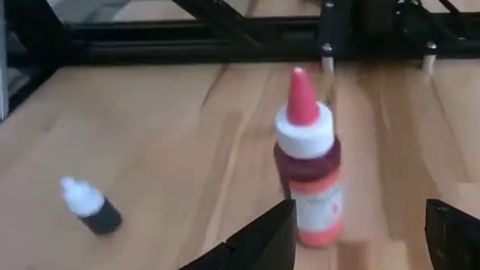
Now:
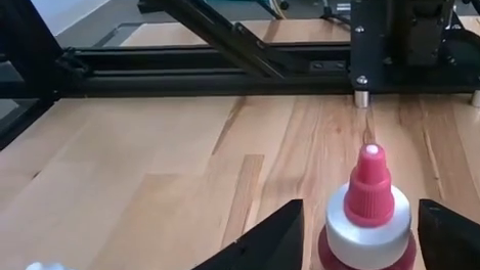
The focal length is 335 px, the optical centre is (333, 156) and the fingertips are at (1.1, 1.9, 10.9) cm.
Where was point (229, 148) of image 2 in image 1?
[213, 108]
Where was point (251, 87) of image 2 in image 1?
[231, 55]
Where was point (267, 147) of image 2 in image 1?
[246, 107]
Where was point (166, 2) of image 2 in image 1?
out of view
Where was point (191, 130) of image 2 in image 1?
[179, 93]
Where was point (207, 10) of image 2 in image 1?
out of view
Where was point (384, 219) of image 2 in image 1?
[313, 121]
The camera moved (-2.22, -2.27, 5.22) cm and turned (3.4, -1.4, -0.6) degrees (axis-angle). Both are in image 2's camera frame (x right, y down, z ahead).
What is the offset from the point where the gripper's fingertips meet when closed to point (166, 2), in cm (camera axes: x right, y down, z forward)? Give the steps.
In image 1: out of view, so can't triangulate
Estimated depth ≈ 25.9 cm
Right of the camera ≈ -13.1 cm
Down from the camera ≈ -12.1 cm
From the fingertips = (right, down, depth) - fingertips = (-13.1, -12.1, 25.9) - (1.1, 1.9, 10.9) = (-14.2, -14.0, 15.0) cm
Between the fingers? no
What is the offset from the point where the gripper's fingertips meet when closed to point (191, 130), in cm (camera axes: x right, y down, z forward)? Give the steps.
In image 1: (179, 93)
Lens distortion: small
With the camera's turn undone = (179, 93) rotated by (-3.4, 1.4, 0.6) degrees = (191, 112)
Shift in y = 112 - 130 = -18 px
Pixels from centre = 112 - 156 = -44 px
Depth = (focal length · move down - pixels from centre · move ahead) / shift = (335 · (-2.27) - (-44) · 5.22) / (-18) = (-760.45 - (-229.68)) / (-18) = -530.77 / (-18) = 29.5 cm
Right of the camera = (x - centre x) · depth / focal length = (191 - 333) · 29.5 / 335 = -12.5 cm
Down from the camera = (y - centre y) · depth / focal length = (130 - 156) · 29.5 / 335 = -2.3 cm
From the fingertips = (right, down, depth) - fingertips = (-12.5, -2.3, 29.5) - (1.1, 1.9, 10.9) = (-13.6, -4.2, 18.6) cm
Between the fingers? no
